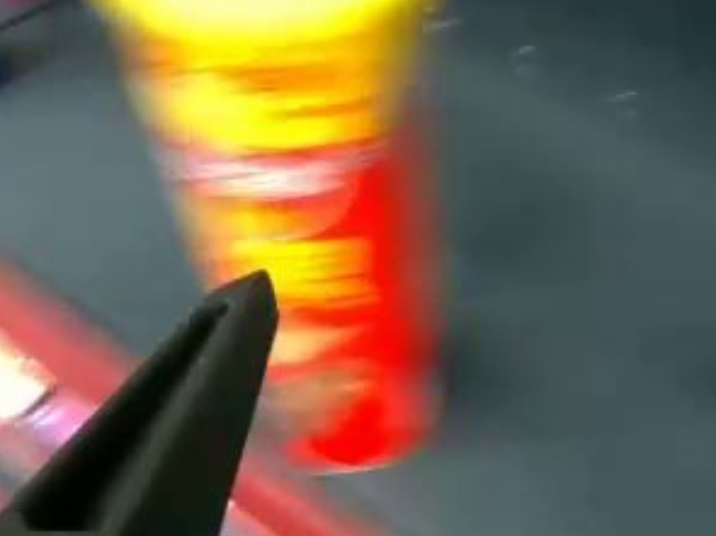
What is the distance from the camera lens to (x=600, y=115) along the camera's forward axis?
0.476 metres

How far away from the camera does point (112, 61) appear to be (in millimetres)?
538

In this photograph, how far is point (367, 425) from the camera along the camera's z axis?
311 mm

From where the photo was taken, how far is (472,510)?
1.034 feet

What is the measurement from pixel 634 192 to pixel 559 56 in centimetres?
10.3

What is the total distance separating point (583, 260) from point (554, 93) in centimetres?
14.1

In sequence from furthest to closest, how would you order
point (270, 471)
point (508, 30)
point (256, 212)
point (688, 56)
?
point (508, 30)
point (688, 56)
point (270, 471)
point (256, 212)

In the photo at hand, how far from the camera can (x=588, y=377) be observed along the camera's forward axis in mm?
354

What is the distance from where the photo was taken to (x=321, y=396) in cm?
29.2

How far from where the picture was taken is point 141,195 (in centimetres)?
45.3

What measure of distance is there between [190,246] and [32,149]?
0.121 meters

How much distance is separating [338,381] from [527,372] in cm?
11.1

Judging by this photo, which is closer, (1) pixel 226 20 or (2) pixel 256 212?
(1) pixel 226 20

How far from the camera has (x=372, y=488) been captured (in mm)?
326

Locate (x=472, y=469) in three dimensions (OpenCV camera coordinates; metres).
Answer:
(0.048, 0.085, 0.328)

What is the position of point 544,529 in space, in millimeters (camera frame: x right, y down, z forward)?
(75, 106, 306)

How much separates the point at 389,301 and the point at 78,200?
0.807ft

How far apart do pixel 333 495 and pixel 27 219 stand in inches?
8.94

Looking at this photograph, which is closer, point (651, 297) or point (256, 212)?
point (256, 212)

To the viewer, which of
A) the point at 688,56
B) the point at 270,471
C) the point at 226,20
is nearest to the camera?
the point at 226,20

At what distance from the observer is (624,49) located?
44.4 cm

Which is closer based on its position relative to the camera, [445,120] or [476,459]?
[476,459]

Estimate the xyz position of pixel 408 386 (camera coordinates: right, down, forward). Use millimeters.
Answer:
(21, 46, 307)
